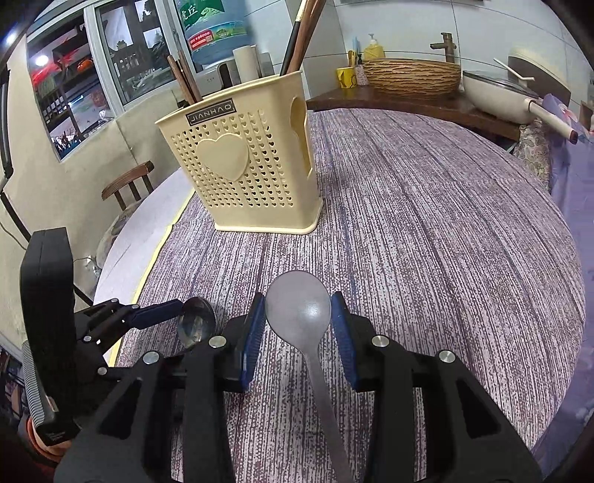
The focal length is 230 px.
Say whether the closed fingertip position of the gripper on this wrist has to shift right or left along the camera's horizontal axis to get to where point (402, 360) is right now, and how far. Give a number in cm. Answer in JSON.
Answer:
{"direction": "right", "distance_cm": 3.4}

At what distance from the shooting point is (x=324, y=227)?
0.24m

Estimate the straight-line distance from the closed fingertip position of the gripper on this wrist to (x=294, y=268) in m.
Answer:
0.08

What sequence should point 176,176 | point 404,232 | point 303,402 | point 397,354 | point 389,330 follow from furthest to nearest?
1. point 176,176
2. point 404,232
3. point 389,330
4. point 303,402
5. point 397,354

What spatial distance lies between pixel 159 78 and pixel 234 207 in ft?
3.46

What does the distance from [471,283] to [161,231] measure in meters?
0.40

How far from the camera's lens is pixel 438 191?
0.24 metres

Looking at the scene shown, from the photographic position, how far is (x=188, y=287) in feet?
0.72

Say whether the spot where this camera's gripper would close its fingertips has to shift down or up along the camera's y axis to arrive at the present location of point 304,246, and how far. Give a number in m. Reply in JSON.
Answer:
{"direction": "up", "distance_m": 0.030}

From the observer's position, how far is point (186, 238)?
28.1cm

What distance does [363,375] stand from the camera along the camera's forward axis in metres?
0.06

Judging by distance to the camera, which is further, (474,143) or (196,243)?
(474,143)

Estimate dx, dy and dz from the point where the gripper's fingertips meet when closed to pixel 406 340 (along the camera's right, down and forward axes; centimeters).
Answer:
(7.6, 3.4, 0.8)

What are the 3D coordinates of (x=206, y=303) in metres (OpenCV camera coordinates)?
(-0.075, 0.053, 0.174)

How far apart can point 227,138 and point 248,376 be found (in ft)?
0.57

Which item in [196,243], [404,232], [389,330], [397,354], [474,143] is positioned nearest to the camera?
[397,354]

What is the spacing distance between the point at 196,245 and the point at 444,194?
0.31 metres

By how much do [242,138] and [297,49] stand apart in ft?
0.33

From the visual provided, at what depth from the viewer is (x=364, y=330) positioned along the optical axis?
85 millimetres

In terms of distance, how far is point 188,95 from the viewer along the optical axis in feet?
0.66

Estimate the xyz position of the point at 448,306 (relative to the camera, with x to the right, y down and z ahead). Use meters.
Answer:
(0.117, 0.052, 0.145)

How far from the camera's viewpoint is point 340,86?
35.31 inches

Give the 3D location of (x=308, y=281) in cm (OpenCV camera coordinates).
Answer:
(0.6, 2.2, 12.2)

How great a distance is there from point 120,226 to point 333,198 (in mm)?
749

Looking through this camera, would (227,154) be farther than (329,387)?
Yes

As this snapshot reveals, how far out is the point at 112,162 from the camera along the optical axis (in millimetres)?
678

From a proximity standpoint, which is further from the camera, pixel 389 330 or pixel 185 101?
pixel 185 101
